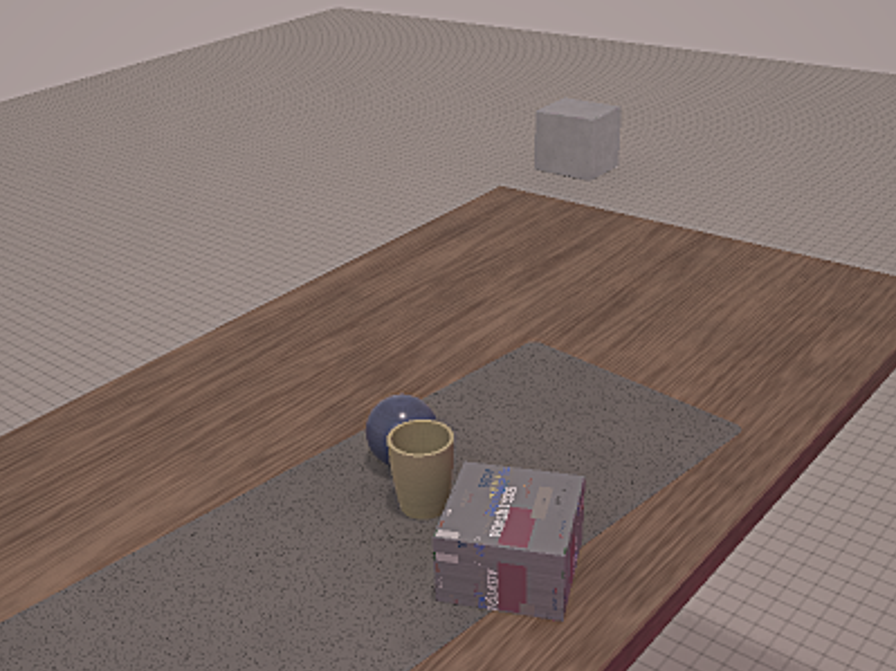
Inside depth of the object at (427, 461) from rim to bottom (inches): 2.3
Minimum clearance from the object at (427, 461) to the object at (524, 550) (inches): 0.6
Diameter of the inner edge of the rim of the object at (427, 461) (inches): 1.7
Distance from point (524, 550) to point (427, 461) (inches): 4.7
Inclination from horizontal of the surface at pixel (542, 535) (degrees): 0
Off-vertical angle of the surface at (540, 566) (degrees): 0
